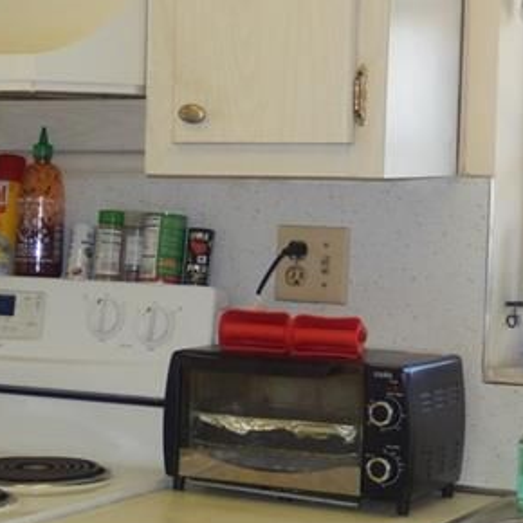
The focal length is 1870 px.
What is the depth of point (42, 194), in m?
2.908
